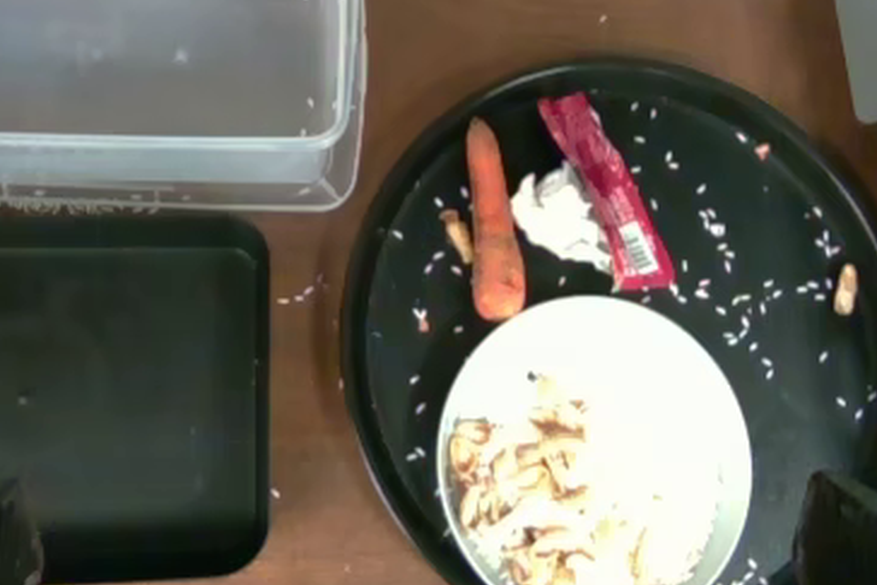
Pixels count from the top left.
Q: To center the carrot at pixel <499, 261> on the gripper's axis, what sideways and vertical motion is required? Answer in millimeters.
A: Go 44 mm right and 139 mm down.
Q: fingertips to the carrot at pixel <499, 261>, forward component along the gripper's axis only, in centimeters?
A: 33.4 cm from the fingertips.
